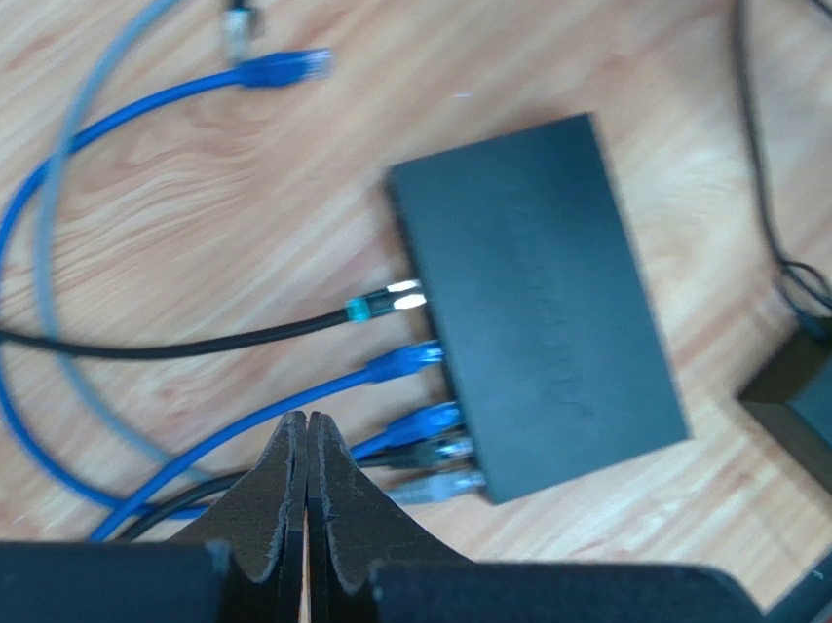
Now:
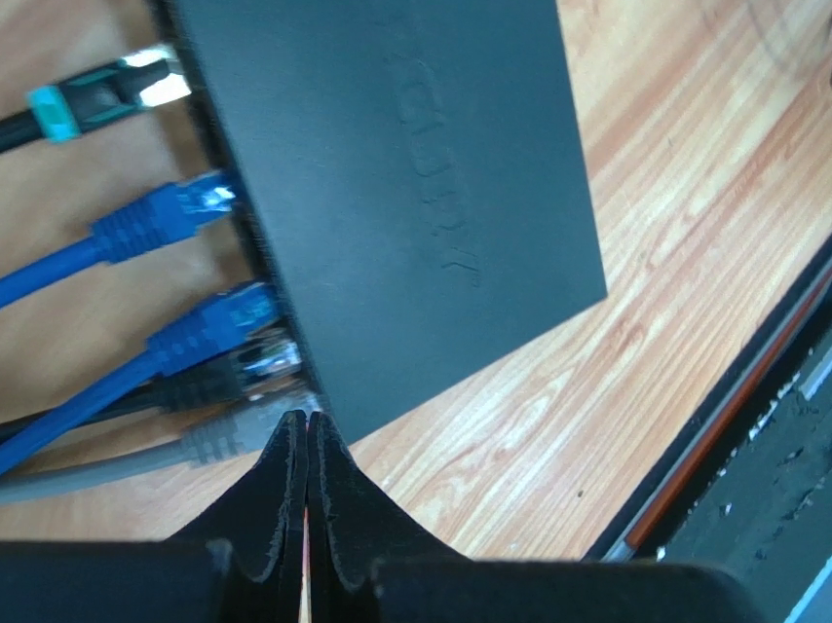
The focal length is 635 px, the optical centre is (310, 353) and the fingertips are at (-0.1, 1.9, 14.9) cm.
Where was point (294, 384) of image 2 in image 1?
[468, 465]
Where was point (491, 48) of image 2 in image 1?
[593, 284]
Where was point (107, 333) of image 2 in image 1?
[365, 421]
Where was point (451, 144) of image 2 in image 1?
[568, 333]
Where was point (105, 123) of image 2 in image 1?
[379, 315]
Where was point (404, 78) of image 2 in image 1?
[539, 297]
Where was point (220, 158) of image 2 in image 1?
[435, 334]
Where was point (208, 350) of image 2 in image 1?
[416, 436]
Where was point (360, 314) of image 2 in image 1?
[509, 425]
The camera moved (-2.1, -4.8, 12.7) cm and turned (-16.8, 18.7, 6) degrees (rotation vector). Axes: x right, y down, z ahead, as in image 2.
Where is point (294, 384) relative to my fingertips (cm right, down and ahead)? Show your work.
Match in image 1: (468, 465)
Lens distortion: small
With the camera's turn undone = (468, 465) rotated by (16.8, -18.7, -6) degrees = (257, 270)
Parallax in y = 270 - 384 = -114 px
Pixels from centre = 270 - 353 = -83 px
Depth = (focal length · move down - pixels from centre · move ahead) / parallax = (635 · (-4.8) - (-83) · 12.7) / (-114) = (-3048 - (-1054.1)) / (-114) = -1993.9 / (-114) = 17.5 cm
Right of the camera = (x - centre x) · depth / focal length = (294 - 310) · 17.5 / 635 = -0.4 cm
Down from the camera = (y - centre y) · depth / focal length = (384 - 353) · 17.5 / 635 = 0.9 cm
From the fingertips = (right, down, depth) - fingertips = (-0.4, 0.9, 17.5) - (-0.1, 1.9, 14.9) = (-0.3, -1.0, 2.6) cm
Between the fingers? no
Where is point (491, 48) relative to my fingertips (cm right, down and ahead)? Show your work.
Match in image 1: (593, 284)
Lens distortion: small
With the camera's turn undone = (593, 284) rotated by (16.8, -18.7, -6) degrees = (363, 78)
Parallax in x = 363 - 491 = -128 px
Pixels from centre = 363 - 310 = 53 px
Depth = (focal length · move right - pixels from centre · move ahead) / parallax = (635 · (-2.1) - 53 · 12.7) / (-128) = (-1333.5 - 673.1) / (-128) = -2006.6 / (-128) = 15.7 cm
Right of the camera = (x - centre x) · depth / focal length = (491 - 310) · 15.7 / 635 = 4.5 cm
Down from the camera = (y - centre y) · depth / focal length = (48 - 353) · 15.7 / 635 = -7.5 cm
From the fingertips = (right, down, depth) - fingertips = (4.5, -7.5, 15.7) - (-0.1, 1.9, 14.9) = (4.6, -9.4, 0.8) cm
Between the fingers? no
